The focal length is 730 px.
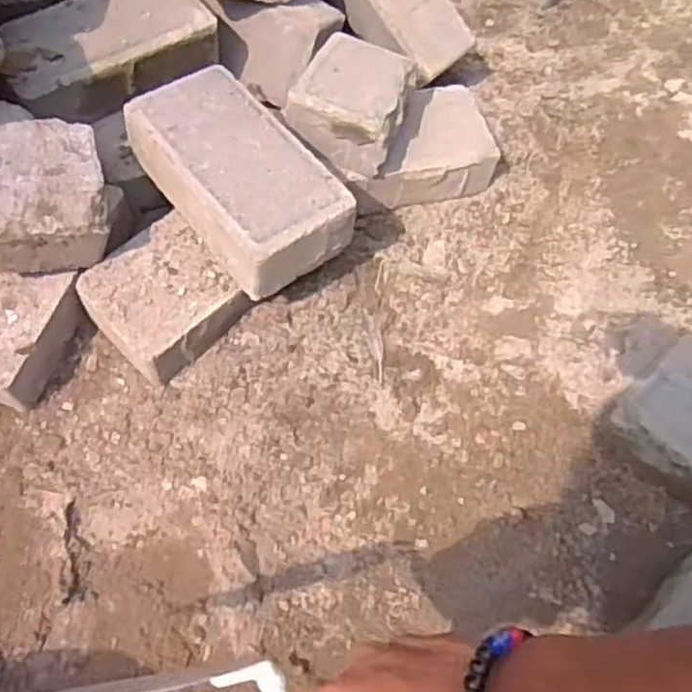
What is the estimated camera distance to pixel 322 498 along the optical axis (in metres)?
0.608

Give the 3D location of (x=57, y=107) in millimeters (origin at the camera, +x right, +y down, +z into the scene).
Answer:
(-261, -215, 620)

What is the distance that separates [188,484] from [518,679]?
36.9 centimetres

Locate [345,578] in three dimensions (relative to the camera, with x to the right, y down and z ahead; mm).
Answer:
(-2, 178, 586)

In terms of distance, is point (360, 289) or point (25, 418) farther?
point (360, 289)

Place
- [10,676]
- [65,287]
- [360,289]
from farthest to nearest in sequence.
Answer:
[360,289], [65,287], [10,676]

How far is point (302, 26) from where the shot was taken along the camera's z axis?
687 millimetres

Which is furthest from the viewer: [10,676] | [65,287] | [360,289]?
[360,289]

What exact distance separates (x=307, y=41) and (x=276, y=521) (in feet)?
1.486

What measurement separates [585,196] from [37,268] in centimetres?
53.5

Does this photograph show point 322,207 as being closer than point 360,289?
Yes

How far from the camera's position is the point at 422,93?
0.723 m

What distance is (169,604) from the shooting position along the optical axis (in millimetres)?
564

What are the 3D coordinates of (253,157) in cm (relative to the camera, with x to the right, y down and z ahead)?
(-7.7, -15.8, 59.0)

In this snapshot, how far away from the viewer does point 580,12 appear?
85.8 cm

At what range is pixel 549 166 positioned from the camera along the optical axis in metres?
0.769

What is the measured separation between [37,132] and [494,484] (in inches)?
18.63

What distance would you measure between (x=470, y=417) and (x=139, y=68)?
0.440 m

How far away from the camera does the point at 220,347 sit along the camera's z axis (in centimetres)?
63.4

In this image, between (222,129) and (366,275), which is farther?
(366,275)

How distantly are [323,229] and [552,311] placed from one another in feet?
0.809

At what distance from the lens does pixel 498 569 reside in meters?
0.592

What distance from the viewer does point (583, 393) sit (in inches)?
25.70
